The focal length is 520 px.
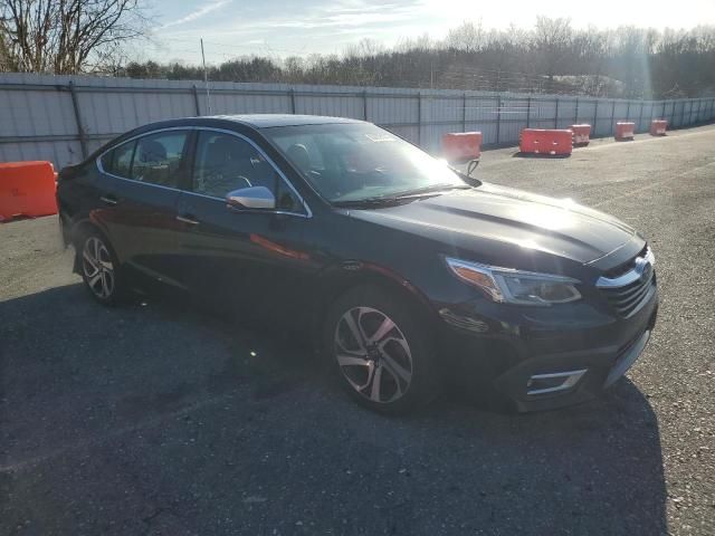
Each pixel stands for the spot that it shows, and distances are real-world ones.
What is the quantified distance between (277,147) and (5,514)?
2.32 m

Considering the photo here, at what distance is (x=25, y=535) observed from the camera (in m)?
2.10

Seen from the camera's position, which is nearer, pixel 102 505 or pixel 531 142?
pixel 102 505

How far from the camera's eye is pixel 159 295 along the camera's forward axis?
4062 mm

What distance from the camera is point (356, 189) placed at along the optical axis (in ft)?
10.8

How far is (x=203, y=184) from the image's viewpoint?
3604mm

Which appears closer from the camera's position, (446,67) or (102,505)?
(102,505)

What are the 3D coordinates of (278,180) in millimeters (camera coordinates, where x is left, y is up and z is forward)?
(481, 536, 3193)

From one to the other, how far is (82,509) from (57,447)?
581 millimetres

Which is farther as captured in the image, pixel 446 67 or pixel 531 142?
pixel 446 67

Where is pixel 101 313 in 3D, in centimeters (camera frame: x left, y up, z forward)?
(221, -39, 450)

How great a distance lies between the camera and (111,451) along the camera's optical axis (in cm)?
265

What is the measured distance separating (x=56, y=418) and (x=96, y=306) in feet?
6.18

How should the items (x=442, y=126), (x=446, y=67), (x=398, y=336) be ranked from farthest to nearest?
(x=446, y=67)
(x=442, y=126)
(x=398, y=336)

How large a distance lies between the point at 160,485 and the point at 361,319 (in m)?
1.24

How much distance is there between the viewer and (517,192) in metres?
3.79

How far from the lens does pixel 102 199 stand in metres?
4.38

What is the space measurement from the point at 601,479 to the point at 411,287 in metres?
1.23

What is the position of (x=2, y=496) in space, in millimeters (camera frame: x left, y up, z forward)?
(1580, -1017, 2328)

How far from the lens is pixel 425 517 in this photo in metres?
2.19

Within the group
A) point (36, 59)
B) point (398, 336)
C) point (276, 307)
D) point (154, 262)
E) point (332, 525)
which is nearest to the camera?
point (332, 525)

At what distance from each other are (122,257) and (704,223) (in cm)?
771

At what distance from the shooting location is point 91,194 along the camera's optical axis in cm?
451
